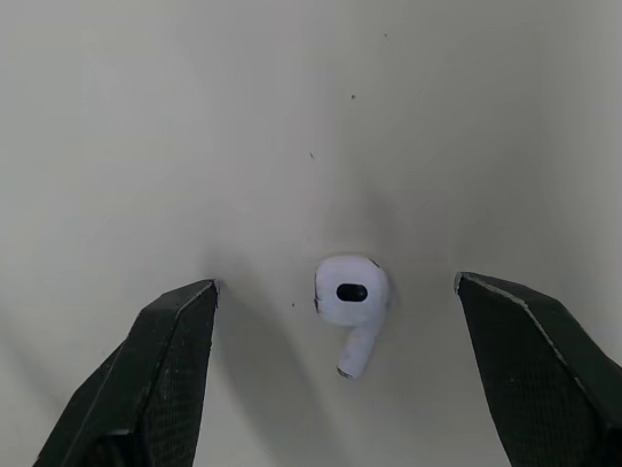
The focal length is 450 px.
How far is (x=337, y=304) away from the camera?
0.102m

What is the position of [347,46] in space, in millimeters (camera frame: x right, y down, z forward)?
(7, -37, 90)

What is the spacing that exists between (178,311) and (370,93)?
57 mm

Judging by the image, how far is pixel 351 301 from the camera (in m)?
0.103

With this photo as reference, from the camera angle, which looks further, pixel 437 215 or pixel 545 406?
pixel 437 215

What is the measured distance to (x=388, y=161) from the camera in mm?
97

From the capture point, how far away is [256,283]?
0.343ft

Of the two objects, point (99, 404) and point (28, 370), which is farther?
point (28, 370)

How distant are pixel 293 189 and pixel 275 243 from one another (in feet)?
0.043

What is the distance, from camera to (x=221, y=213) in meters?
0.100

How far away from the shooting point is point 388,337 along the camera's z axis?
0.109 m

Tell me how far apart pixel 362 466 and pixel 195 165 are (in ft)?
0.296

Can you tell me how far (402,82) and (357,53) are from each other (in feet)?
0.035

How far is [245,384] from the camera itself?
0.367 ft

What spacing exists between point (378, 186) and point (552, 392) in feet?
0.169

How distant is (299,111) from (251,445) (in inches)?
3.41

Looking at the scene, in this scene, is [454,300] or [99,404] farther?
[454,300]

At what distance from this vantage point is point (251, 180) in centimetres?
9.7

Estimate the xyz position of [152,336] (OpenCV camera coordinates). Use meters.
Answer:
(-0.025, 0.016, 0.070)

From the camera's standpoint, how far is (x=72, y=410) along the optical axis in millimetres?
60

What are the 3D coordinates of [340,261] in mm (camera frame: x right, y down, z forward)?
(6, 6, 101)
